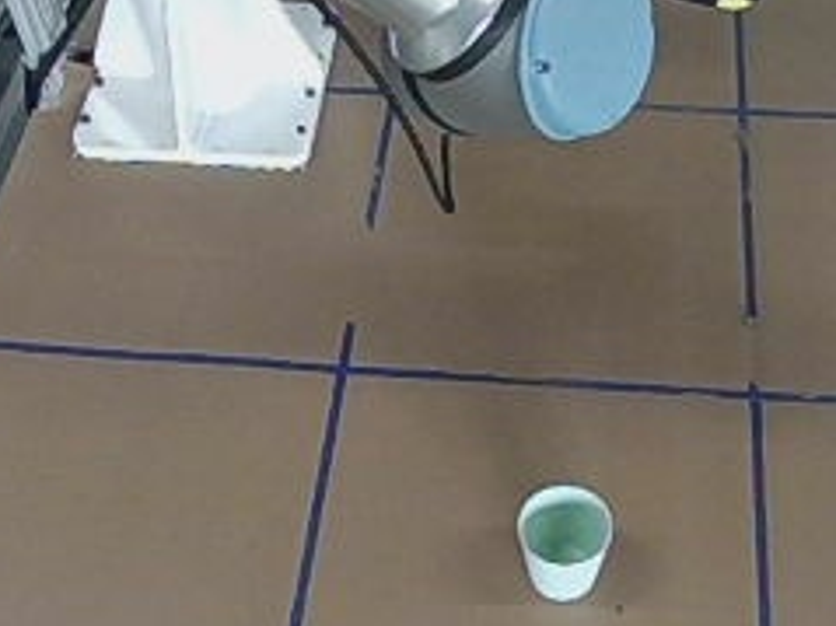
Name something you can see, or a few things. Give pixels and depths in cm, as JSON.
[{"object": "green plastic cup", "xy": [564, 529], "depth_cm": 112.2}]
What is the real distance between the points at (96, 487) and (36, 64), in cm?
54.9
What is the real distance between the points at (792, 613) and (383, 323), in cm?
48.6
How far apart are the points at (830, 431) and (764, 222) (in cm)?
26.8
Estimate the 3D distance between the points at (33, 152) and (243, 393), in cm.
42.6
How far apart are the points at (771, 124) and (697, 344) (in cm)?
33.3
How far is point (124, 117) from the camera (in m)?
1.435
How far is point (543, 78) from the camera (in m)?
0.775
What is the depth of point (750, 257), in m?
1.338
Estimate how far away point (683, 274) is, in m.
1.321
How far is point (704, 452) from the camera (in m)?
1.197
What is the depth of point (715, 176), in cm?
139.6
